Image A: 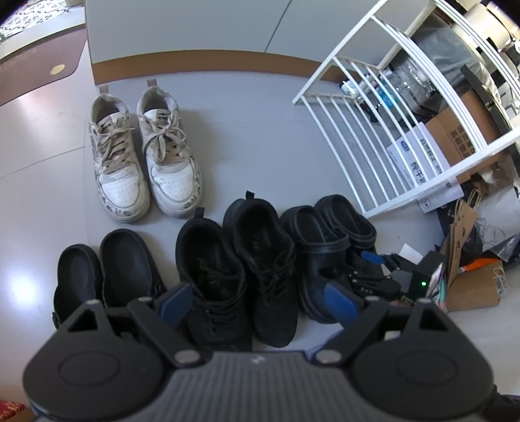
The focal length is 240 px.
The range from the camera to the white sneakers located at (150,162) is 41.0 centimetres.
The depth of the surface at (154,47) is 44.0 centimetres.
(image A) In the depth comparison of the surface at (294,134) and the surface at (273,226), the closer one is the surface at (273,226).
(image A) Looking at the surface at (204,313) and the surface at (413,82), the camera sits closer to the surface at (204,313).
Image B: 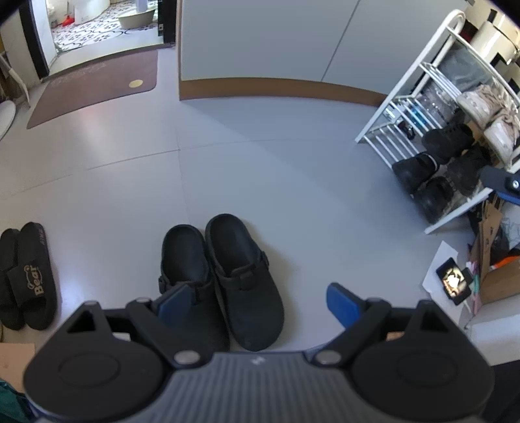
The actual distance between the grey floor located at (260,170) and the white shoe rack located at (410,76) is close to 54.5 centimetres.
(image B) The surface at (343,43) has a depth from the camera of 57.9 centimetres.
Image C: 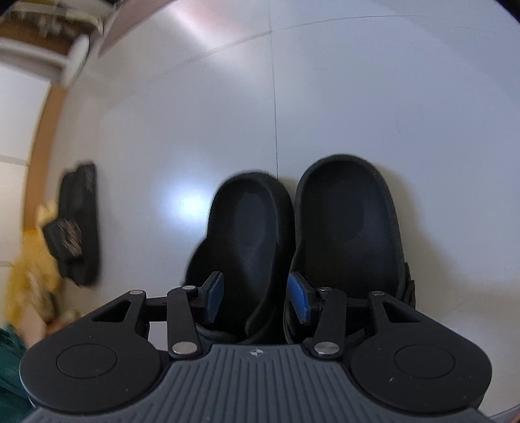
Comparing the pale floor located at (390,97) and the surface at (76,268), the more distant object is the surface at (76,268).
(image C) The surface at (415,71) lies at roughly 20.7 centimetres from the camera.
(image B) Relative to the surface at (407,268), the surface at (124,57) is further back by 15.5 centimetres.
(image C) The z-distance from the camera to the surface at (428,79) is 20.0 centimetres.
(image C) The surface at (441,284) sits 19.1 centimetres from the camera.
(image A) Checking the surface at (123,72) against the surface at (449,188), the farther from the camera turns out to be the surface at (449,188).
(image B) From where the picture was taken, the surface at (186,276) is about 47.0 centimetres away.
